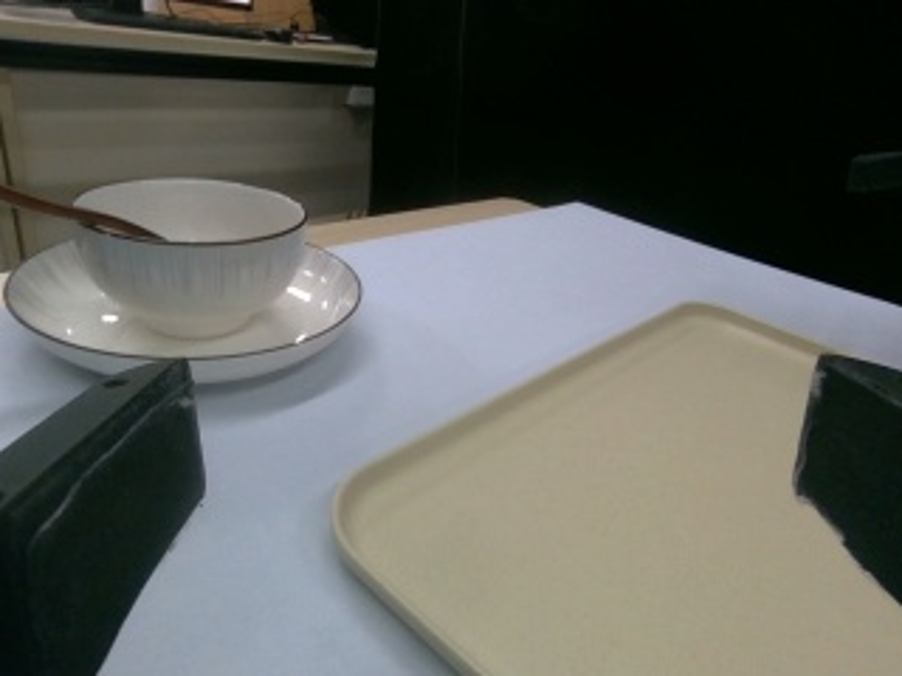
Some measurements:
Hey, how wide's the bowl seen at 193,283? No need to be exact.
roughly 4 in
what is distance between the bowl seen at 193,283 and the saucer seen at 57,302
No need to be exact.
roughly 4 in
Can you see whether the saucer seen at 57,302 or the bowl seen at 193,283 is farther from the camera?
the saucer
